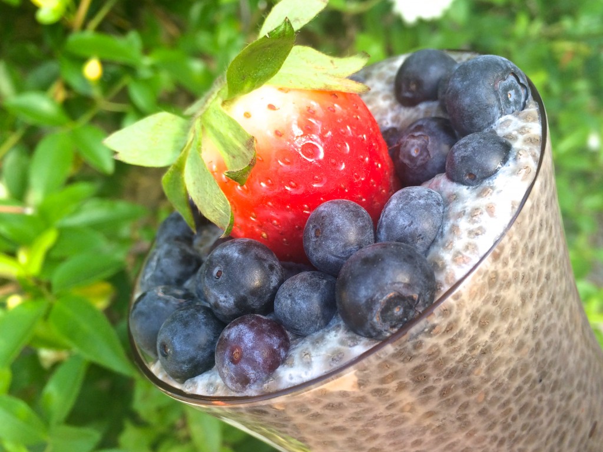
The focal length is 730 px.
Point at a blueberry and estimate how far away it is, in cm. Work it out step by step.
Pixel: (383, 289)
Opposite edges: (344, 319), (424, 257)
Size in pixels = √((424 − 344)² + (319 − 257)²) = 101 px
Physical size ≈ 1.5 cm
Distance = focal length × physical size ÷ size in pixels = 730 × 1.5 ÷ 101 = 10.8 cm
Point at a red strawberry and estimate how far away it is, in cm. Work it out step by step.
Pixel: (303, 163)
Opposite edges: (231, 204), (374, 121)
Size in pixels = √((374 − 231)² + (204 − 121)²) = 165 px
Physical size ≈ 3.0 cm
Distance = focal length × physical size ÷ size in pixels = 730 × 3.0 ÷ 165 = 13.3 cm
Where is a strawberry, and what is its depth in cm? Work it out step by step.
Pixel: (269, 140)
Opposite edges: (117, 157), (368, 111)
Size in pixels = √((368 − 117)² + (157 − 111)²) = 255 px
Physical size ≈ 4.6 cm
Distance = focal length × physical size ÷ size in pixels = 730 × 4.6 ÷ 255 = 13.2 cm
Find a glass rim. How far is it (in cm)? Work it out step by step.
Pixel: (369, 352)
Opposite edges: (188, 403), (544, 155)
Size in pixels = √((544 − 188)² + (403 − 155)²) = 434 px
Physical size ≈ 6.6 cm
Distance = focal length × physical size ÷ size in pixels = 730 × 6.6 ÷ 434 = 11.1 cm
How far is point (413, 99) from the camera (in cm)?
15.1
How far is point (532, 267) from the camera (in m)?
0.117
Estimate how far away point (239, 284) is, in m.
0.120
